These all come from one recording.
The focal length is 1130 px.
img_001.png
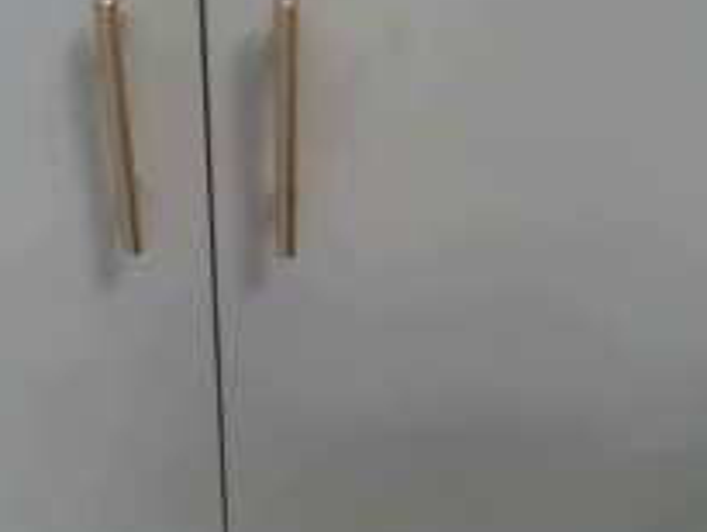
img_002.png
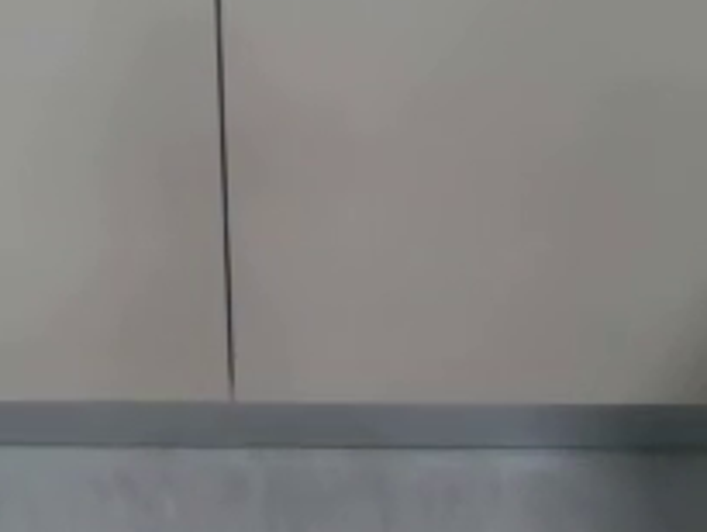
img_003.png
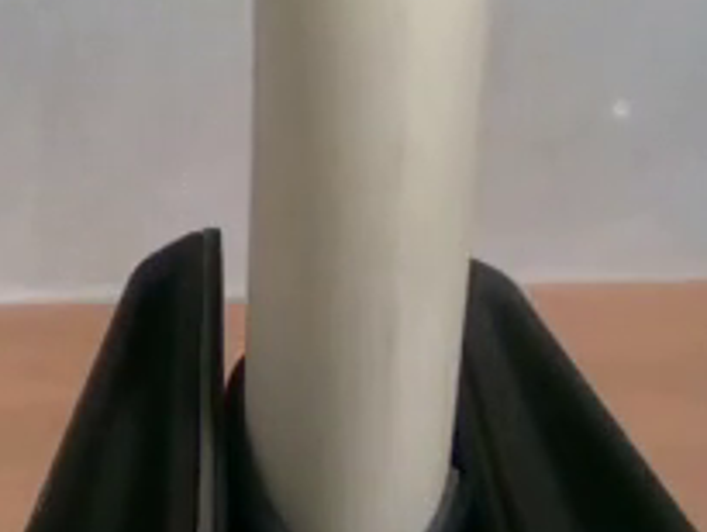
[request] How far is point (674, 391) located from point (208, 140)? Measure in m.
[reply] 0.323 meters
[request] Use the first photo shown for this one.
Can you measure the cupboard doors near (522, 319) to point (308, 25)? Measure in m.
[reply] 0.239 meters
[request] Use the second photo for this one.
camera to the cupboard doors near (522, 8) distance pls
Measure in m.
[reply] 0.678 meters
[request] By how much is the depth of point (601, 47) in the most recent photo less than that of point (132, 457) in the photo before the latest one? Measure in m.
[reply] 0.293 meters
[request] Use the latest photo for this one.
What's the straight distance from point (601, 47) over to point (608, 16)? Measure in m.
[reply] 0.019 meters
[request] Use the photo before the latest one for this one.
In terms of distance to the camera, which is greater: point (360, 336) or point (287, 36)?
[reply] point (360, 336)
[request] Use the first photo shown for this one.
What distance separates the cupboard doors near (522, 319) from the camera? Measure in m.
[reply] 0.690 meters
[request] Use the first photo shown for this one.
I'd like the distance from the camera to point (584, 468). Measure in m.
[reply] 0.789 meters
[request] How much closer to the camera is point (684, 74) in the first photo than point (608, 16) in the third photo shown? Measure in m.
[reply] 0.095 meters
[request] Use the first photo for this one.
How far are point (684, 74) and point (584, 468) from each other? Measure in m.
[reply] 0.314 meters
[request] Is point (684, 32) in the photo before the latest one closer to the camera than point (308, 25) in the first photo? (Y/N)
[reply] N
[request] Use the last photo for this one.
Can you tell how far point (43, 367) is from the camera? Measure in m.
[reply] 0.645 meters
